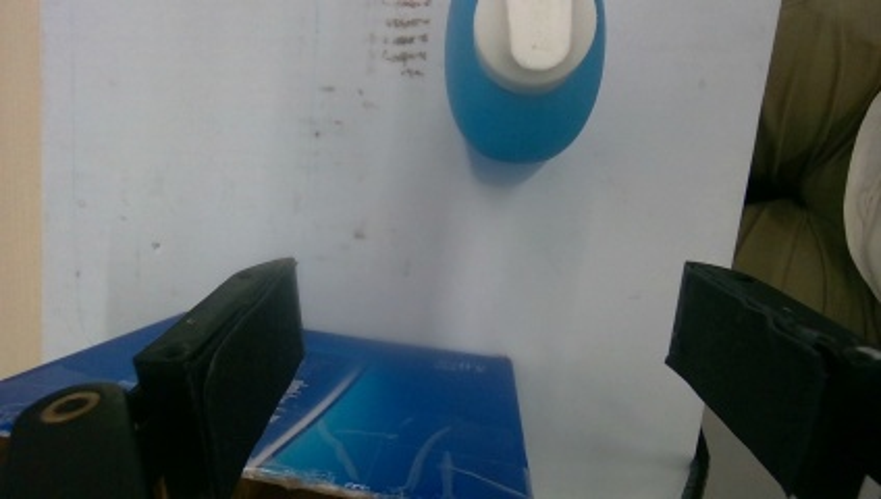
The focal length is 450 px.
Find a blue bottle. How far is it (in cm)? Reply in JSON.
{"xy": [522, 119], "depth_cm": 13.6}
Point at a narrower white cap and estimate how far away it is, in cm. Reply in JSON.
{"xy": [532, 34], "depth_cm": 11.2}
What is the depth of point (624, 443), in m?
0.320
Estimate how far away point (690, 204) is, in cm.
30.0
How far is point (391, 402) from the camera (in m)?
0.236
